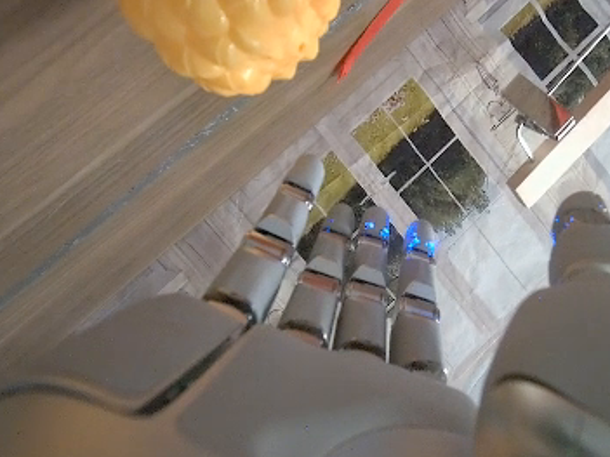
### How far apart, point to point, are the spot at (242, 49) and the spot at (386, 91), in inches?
That's roughly 23 inches.

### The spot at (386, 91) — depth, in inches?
Around 27 inches.

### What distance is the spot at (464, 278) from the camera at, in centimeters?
Estimated at 65 centimeters.

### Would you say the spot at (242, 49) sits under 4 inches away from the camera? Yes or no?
No

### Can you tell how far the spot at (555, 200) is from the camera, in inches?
Around 25 inches.

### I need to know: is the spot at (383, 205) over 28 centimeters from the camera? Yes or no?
Yes

